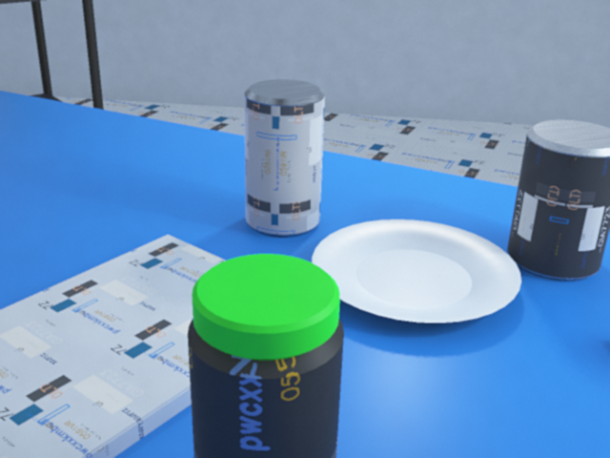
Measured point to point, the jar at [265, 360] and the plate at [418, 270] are 12.8 inches apart.
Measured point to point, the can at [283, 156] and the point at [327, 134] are 93.3 inches apart.
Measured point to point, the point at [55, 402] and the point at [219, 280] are 7.1 inches apart.
